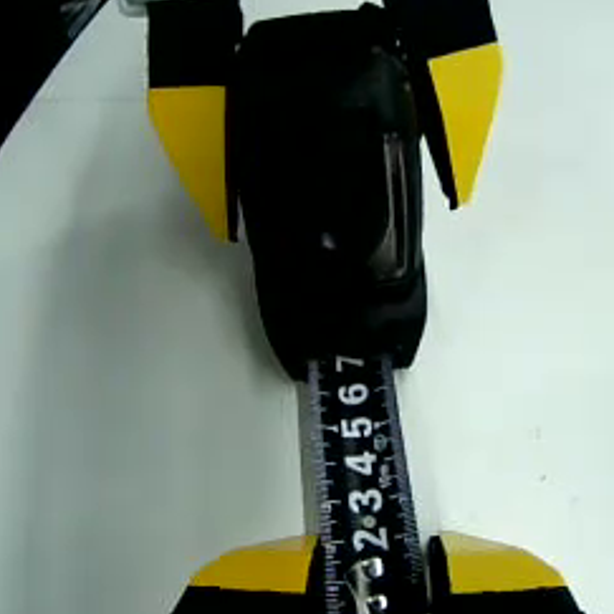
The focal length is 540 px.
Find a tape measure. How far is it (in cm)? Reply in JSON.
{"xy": [377, 589], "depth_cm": 10.7}
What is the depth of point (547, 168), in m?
0.217
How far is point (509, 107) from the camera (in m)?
0.247
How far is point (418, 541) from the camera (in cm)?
11.6
